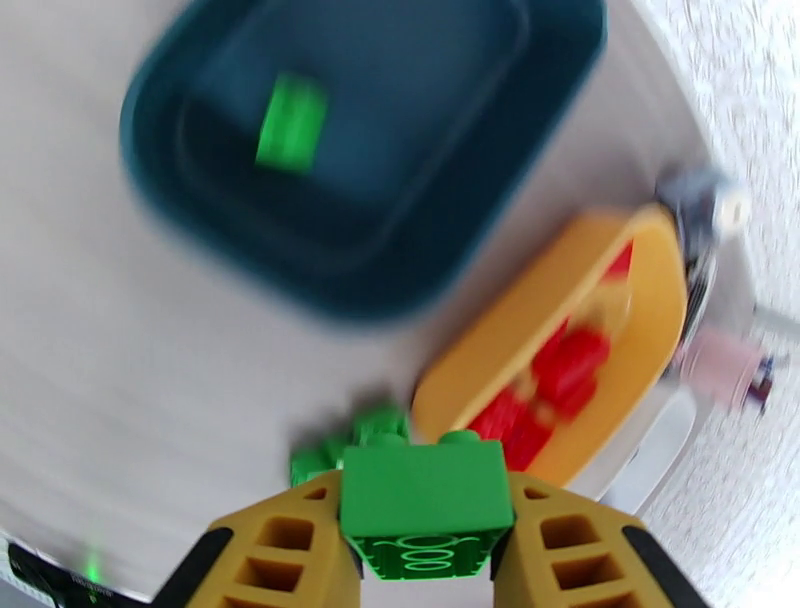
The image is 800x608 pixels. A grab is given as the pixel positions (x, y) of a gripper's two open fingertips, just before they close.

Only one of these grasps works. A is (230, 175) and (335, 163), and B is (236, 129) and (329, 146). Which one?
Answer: B

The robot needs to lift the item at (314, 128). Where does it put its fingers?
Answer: [[239, 118], [330, 140]]

